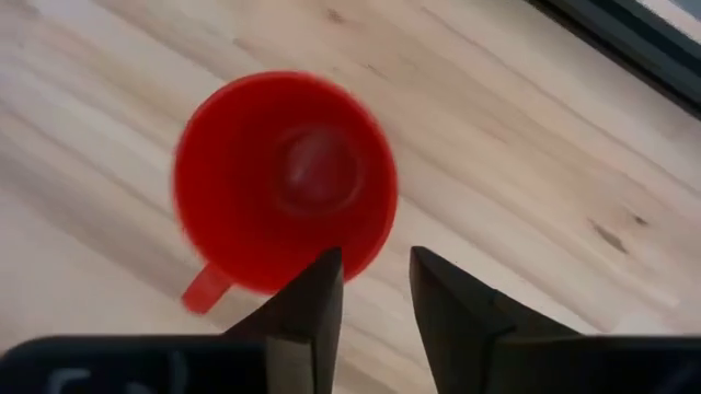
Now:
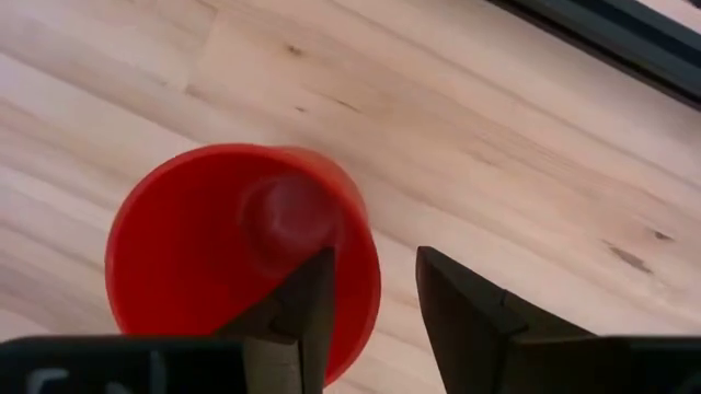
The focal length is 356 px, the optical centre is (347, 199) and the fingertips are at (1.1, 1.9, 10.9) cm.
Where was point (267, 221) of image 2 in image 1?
[296, 167]
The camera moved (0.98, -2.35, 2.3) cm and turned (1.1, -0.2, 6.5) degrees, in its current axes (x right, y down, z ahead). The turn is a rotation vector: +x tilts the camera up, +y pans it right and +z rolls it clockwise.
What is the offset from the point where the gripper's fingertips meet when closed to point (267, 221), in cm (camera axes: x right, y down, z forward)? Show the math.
Same point in image 1: (296, 167)
Lens distortion: small
Corrected for the turn = (296, 167) rotated by (-1.1, 0.2, -6.5) degrees = (294, 180)
Shift in y = 180 - 221 = -41 px
Pixels from centre = 180 - 199 = -19 px
Depth = (focal length × move down - pixels from centre × move ahead) / shift = (356 × (-2.35) - (-19) × 2.3) / (-41) = (-836.6 - (-43.7)) / (-41) = -792.9 / (-41) = 19.3 cm
Right of the camera = (x - centre x) × depth / focal length = (267 - 347) × 19.3 / 356 = -4.3 cm
Down from the camera = (y - centre y) × depth / focal length = (221 - 199) × 19.3 / 356 = 1.2 cm
Offset = (right, down, depth) - fingertips = (-4.3, 1.2, 19.3) - (1.1, 1.9, 10.9) = (-5.4, -0.7, 8.4) cm
Would closing now pinch that exact spot? no
